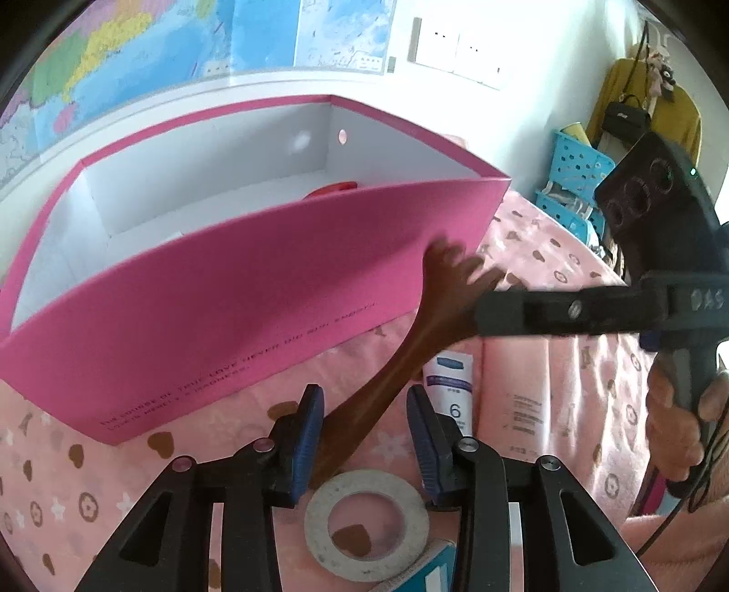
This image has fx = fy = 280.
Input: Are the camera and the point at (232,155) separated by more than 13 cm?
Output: yes
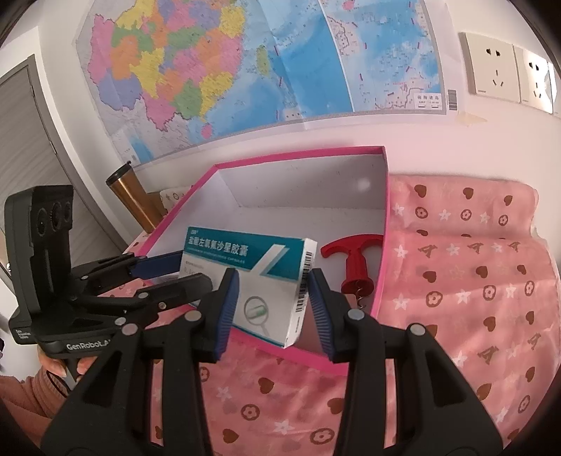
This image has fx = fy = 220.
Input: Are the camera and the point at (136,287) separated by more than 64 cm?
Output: no
